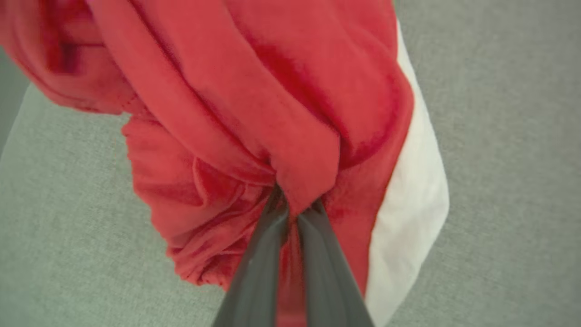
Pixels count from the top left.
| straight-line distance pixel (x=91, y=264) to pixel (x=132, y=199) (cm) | 5 |
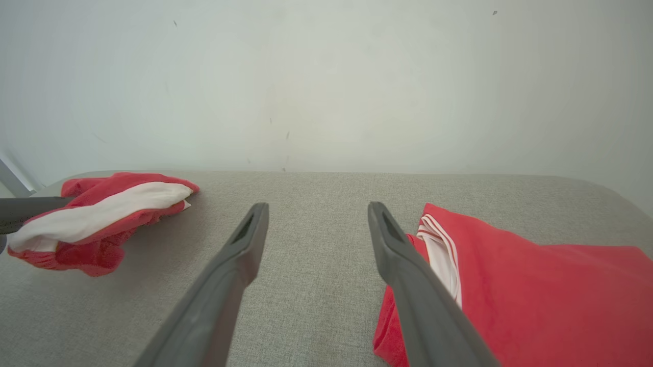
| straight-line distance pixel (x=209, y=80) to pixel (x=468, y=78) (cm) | 50 |
